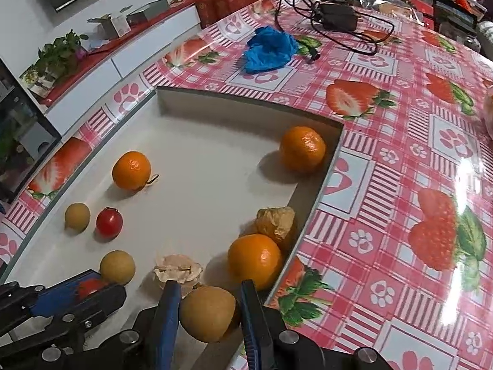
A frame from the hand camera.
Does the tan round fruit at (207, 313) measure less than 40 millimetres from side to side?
yes
